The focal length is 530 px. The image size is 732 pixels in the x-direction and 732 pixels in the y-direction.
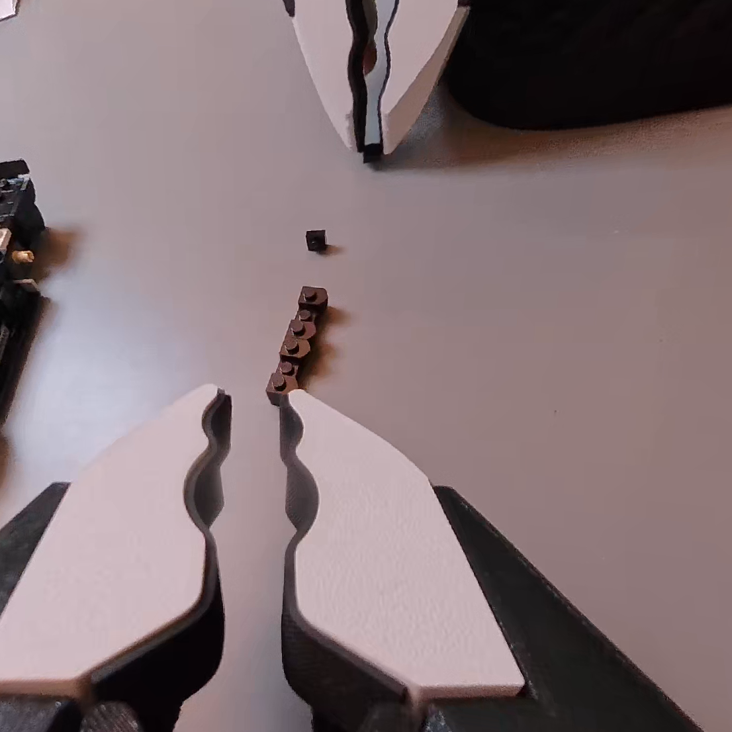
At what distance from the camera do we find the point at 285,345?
0.198 meters

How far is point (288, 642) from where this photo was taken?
6.8cm

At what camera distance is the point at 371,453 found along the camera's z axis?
103 millimetres

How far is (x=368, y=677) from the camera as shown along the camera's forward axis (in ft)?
0.201

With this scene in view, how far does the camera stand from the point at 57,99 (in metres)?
0.314

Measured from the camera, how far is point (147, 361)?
0.687 feet

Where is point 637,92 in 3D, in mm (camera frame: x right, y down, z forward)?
(100, -103, 255)

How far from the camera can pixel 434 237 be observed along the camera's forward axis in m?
0.236

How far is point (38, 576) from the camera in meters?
0.064

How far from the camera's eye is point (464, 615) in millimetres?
72
